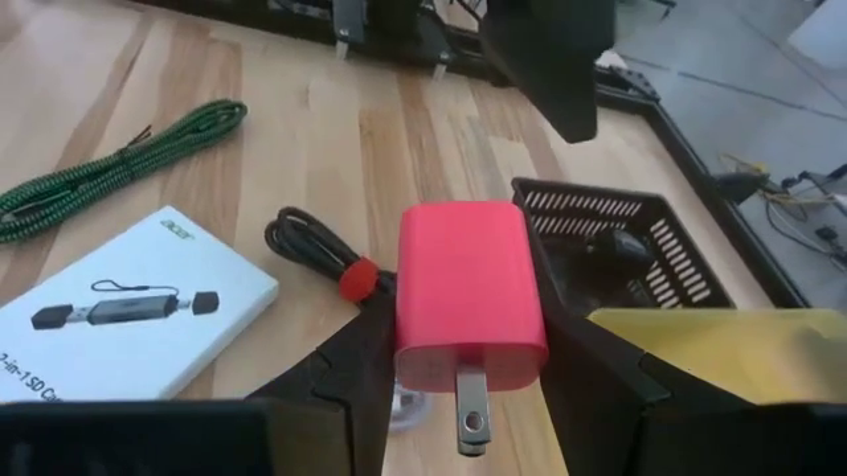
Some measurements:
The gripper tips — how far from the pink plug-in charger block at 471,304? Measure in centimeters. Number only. 2.0
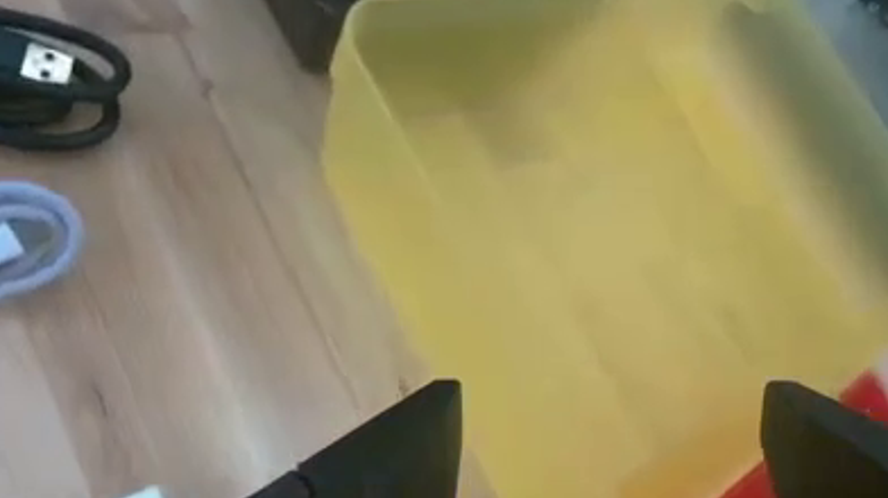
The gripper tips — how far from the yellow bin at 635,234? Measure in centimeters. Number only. 23.7
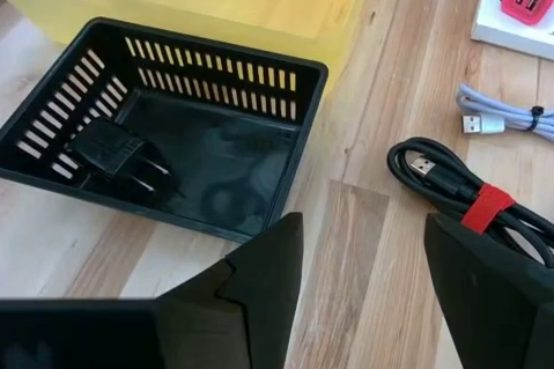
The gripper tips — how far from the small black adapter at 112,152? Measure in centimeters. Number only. 17.2
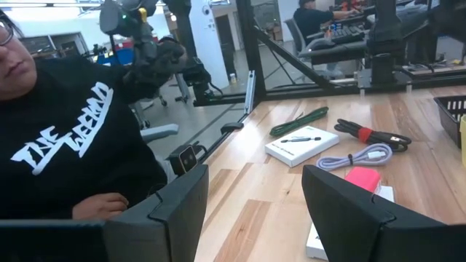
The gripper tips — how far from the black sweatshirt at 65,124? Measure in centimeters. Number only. 44.5
